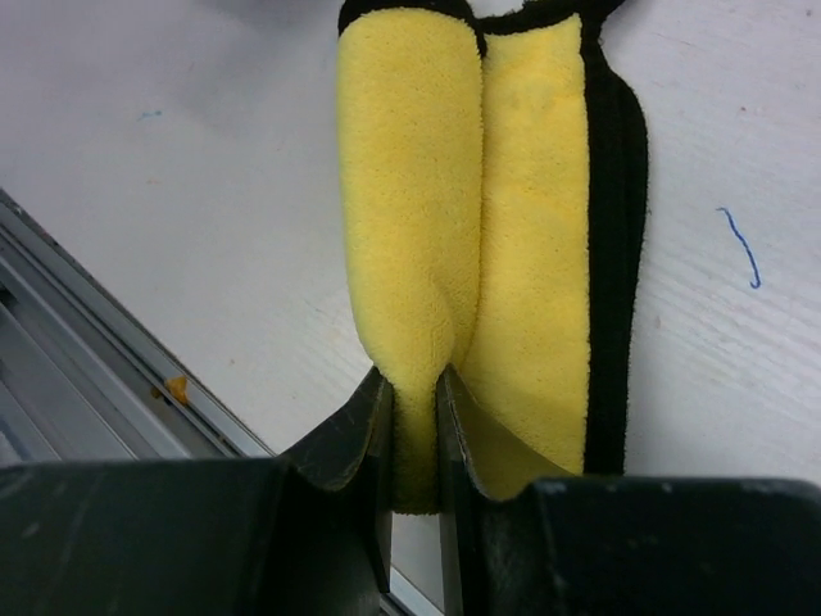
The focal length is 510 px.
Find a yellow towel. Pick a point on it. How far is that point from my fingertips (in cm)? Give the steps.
Where the fingertips would meet: at (416, 376), depth ≈ 14.9 cm
Yellow towel: at (408, 90), depth ≈ 13.5 cm
Ahead = object depth − fingertip depth = 13.5 − 14.9 = -1.4 cm
Right of the fingertips ≈ -0.2 cm
Down from the fingertips ≈ -7.9 cm
Distance = √(ahead² + right² + down²) = √((-1.4)² + (-0.2)² + (-7.9)²) = 8.0 cm
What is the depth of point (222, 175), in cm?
21.9
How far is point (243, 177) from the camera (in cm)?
21.3
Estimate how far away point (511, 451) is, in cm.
8.4
